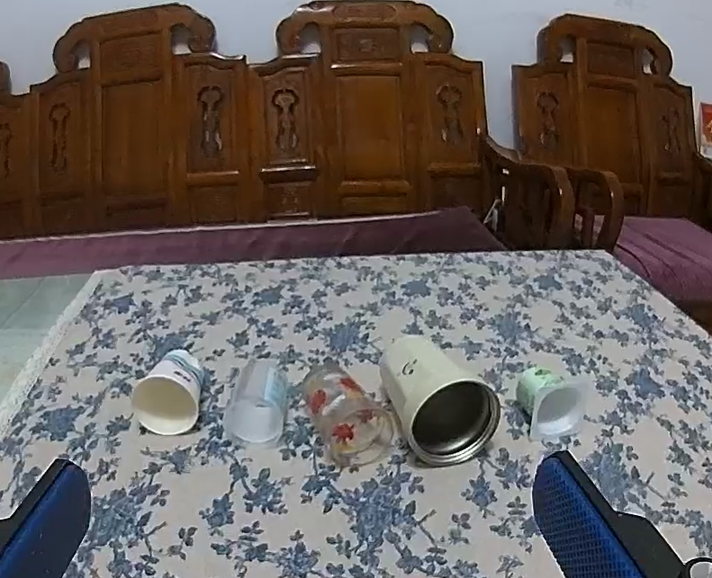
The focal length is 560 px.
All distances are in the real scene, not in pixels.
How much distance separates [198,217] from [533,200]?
945 millimetres

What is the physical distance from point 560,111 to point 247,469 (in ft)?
5.04

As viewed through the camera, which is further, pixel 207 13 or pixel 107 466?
pixel 207 13

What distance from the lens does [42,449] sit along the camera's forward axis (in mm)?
494

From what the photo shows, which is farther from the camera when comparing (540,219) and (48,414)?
(540,219)

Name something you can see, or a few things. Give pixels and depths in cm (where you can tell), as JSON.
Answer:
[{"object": "cream steel-lined tumbler", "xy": [439, 401]}, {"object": "clear plastic cup", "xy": [256, 401]}, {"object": "carved wooden sofa", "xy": [224, 144], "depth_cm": 155.1}, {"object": "small green-and-white cup", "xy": [551, 401], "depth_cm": 54.5}, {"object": "white paper cup", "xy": [170, 392], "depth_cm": 52.4}]

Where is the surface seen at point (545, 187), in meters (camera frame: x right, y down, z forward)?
(0.420, -0.224, 1.158)

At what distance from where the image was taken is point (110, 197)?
154.7 centimetres

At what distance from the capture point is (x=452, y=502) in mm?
456

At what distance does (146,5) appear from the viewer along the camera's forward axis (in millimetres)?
1447

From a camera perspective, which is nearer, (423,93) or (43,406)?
(43,406)

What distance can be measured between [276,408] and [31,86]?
1.54 meters

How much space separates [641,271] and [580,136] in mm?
639

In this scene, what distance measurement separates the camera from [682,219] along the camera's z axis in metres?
1.61

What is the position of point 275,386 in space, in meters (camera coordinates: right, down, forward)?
(-0.079, 0.097, 0.541)

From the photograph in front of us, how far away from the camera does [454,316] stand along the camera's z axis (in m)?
0.79

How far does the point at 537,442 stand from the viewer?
1.729 ft

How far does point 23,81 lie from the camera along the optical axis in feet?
4.85
